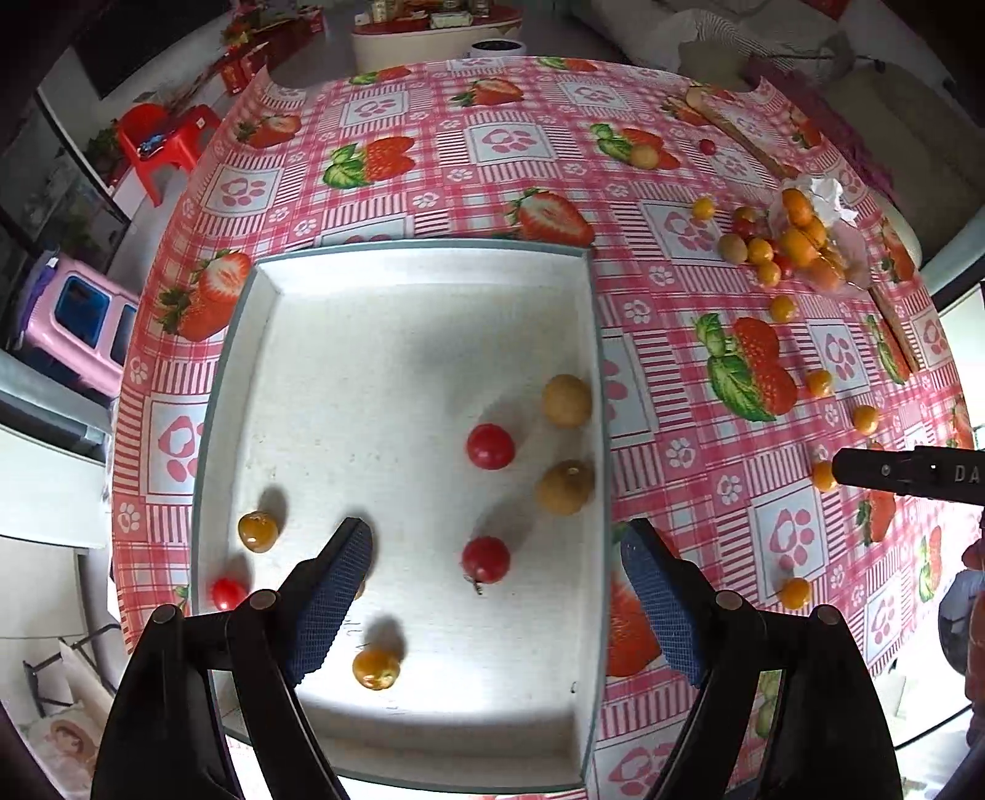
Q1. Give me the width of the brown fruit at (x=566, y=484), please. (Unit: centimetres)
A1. 2.4 centimetres

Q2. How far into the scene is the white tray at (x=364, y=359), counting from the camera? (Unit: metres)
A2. 0.211 metres

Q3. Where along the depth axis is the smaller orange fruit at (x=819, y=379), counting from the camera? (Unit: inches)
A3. 8.1 inches

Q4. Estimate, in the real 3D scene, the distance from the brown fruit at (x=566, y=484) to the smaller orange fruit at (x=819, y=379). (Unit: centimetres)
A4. 21.8 centimetres

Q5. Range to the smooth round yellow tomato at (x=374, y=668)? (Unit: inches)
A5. 5.7 inches

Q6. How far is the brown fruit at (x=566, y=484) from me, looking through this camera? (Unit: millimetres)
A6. 170 millimetres

